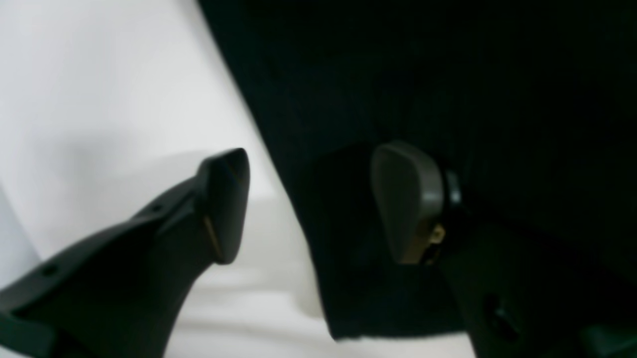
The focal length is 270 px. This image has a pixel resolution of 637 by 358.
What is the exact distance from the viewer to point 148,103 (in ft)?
0.524

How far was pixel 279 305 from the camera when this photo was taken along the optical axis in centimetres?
19.3

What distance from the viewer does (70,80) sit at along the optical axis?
16.9 centimetres

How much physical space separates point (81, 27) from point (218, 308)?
0.676ft

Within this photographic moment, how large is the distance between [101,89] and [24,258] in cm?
33.4

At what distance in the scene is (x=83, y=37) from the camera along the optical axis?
0.155 m

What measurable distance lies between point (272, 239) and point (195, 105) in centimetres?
9.3

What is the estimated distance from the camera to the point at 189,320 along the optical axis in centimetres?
22.5

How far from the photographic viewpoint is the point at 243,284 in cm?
19.7

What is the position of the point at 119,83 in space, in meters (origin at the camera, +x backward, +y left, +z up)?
(-0.160, 0.122, 0.059)

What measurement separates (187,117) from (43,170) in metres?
0.151

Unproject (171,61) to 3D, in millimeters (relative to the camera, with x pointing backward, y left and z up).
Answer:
(-146, 82, 65)

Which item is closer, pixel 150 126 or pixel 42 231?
pixel 150 126

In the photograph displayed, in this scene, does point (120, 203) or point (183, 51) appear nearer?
point (183, 51)

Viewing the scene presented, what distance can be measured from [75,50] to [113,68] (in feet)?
0.094

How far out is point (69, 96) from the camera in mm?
174

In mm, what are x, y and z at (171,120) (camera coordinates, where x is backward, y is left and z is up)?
(-160, 91, 37)

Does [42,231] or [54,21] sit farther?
[42,231]

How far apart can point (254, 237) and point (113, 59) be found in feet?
0.439

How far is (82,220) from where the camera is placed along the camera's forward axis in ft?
0.701

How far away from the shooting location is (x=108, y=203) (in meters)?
0.201
